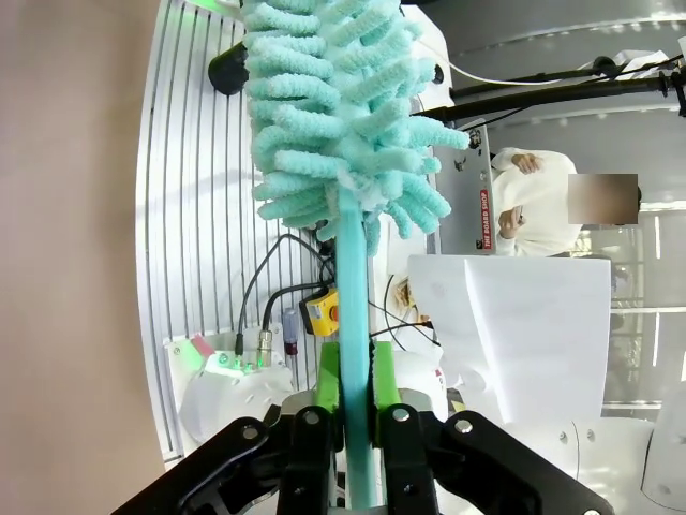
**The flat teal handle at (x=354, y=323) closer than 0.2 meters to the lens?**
Yes.

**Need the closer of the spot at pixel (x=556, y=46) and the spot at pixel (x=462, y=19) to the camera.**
spot at pixel (x=556, y=46)

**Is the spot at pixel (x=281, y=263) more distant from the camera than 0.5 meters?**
Yes.

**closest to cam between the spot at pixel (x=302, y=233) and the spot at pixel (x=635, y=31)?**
spot at pixel (x=302, y=233)

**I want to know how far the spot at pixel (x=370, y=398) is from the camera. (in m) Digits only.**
0.13

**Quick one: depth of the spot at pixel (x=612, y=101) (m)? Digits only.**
1.89

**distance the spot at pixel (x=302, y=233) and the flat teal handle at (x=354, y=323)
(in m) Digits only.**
0.68

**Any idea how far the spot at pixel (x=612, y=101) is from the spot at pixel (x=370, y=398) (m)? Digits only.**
2.67

